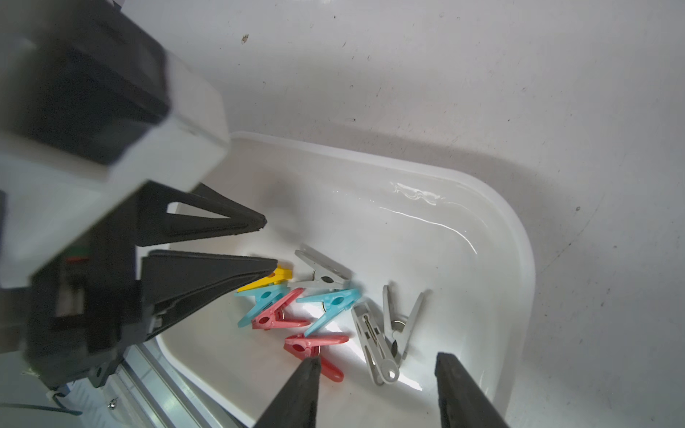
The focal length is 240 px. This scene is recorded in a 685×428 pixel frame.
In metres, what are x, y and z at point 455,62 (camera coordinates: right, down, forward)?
(0.096, -0.119, 0.204)

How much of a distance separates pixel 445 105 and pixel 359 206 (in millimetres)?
105

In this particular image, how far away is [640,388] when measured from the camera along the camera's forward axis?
12.7cm

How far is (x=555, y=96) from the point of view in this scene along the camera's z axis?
17.2cm

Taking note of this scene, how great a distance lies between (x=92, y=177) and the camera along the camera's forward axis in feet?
0.27

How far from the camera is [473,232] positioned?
0.562 feet

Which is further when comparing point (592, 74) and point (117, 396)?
point (117, 396)

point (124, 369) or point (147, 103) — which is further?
point (124, 369)

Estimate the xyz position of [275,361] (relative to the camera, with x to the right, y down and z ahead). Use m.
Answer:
(-0.054, 0.113, 0.199)

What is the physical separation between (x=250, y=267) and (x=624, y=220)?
0.25 metres

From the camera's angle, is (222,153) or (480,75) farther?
(480,75)

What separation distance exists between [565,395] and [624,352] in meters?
0.04

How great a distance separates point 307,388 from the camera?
0.07 meters

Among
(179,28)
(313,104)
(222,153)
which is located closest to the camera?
(222,153)

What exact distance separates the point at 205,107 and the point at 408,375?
191 mm

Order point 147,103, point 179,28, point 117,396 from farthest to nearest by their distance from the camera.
point 179,28 > point 117,396 > point 147,103

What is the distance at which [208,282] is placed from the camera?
153mm

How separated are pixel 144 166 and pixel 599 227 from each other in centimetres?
24.1

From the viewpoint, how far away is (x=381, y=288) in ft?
0.62

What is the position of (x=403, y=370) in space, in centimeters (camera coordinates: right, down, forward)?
(4.5, 10.7, 17.2)

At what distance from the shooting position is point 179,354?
0.18 m

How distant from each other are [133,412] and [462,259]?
361mm

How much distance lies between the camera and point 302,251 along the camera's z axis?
0.22 metres
